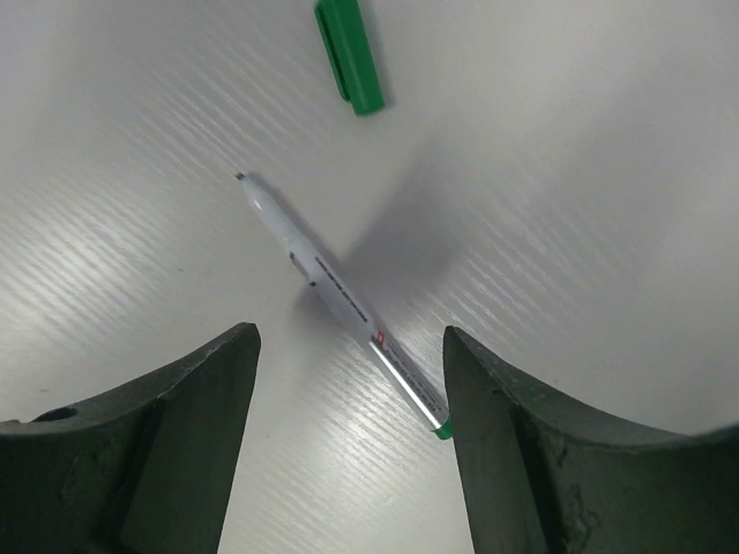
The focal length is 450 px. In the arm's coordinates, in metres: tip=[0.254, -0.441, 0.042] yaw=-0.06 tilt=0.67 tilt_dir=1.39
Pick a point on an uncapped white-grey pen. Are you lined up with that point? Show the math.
Uncapped white-grey pen: pixel (343, 301)
Going straight down, the gripper lands at: (366, 315)
Error right in the picture ≈ -0.008 m
Error up in the picture ≈ 0.006 m
Picture right, in the arm's axes = (cos(yaw), sin(yaw)) = (cos(-0.06), sin(-0.06)) = (0.998, -0.060)
Picture up, in the arm's axes = (-sin(yaw), cos(yaw)) = (0.060, 0.998)
Move = error right × picture right + error up × picture up = -0.008 × (0.998, -0.060) + 0.006 × (0.060, 0.998) = (-0.008, 0.006) m
New position = tip + move = (0.254, -0.441) + (-0.008, 0.006) = (0.246, -0.435) m
Length of the move = √((-0.008)² + 0.006²) = 0.010 m
Lined up (within 0.02 m)? 0.010 < 0.02, so yes
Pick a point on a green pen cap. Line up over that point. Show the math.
Green pen cap: pixel (350, 55)
Going straight down, the gripper lands at: (366, 315)
Error right in the picture ≈ -0.005 m
Error up in the picture ≈ 0.090 m
Picture right, in the arm's axes = (cos(yaw), sin(yaw)) = (cos(-0.06), sin(-0.06)) = (0.998, -0.060)
Picture up, in the arm's axes = (-sin(yaw), cos(yaw)) = (0.060, 0.998)
Move = error right × picture right + error up × picture up = -0.005 × (0.998, -0.060) + 0.090 × (0.060, 0.998) = (0.000, 0.090) m
New position = tip + move = (0.254, -0.441) + (0.000, 0.090) = (0.254, -0.351) m
Length of the move = √(0.000² + 0.090²) = 0.090 m
Already lined up (within 0.02 m)? 0.090 ≥ 0.02, so no
